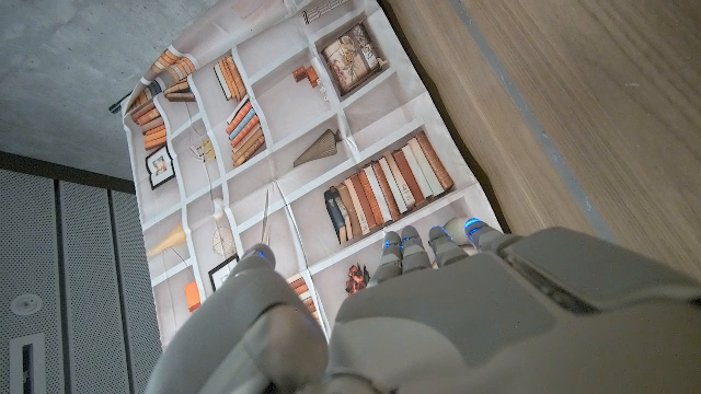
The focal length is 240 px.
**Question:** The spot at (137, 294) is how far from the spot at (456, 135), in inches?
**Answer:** 60.6 inches

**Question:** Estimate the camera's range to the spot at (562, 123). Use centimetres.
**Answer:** 21.9 centimetres

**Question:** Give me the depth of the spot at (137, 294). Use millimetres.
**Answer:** 1193 millimetres

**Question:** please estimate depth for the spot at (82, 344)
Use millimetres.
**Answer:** 990 millimetres

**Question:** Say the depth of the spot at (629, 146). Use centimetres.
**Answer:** 16.9 centimetres

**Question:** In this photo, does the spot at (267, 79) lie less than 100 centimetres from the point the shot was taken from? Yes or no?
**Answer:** yes

